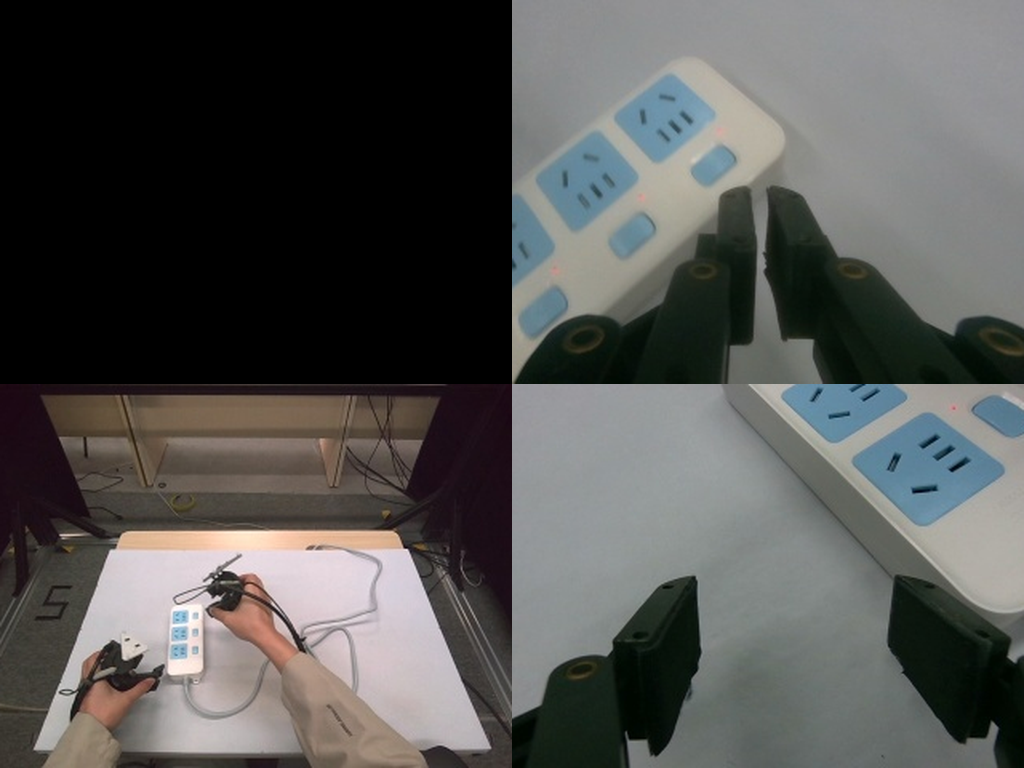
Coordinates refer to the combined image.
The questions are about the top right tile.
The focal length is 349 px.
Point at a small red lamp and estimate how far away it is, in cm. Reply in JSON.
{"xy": [721, 129], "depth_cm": 14.8}
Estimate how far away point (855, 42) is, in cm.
19.3
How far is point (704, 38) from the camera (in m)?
0.204
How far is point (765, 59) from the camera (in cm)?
19.4
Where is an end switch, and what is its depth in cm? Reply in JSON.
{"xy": [712, 165], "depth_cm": 14.2}
